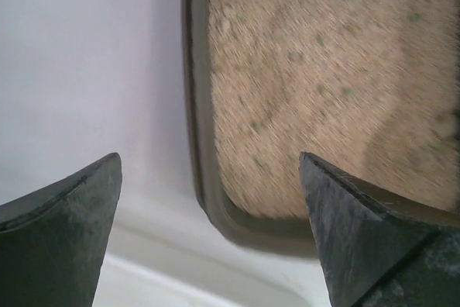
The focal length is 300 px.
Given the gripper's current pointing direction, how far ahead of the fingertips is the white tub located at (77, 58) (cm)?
Approx. 21.8 cm.

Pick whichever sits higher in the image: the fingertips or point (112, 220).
The fingertips.

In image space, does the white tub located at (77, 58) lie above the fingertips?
Yes.

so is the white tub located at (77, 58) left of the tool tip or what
Yes.

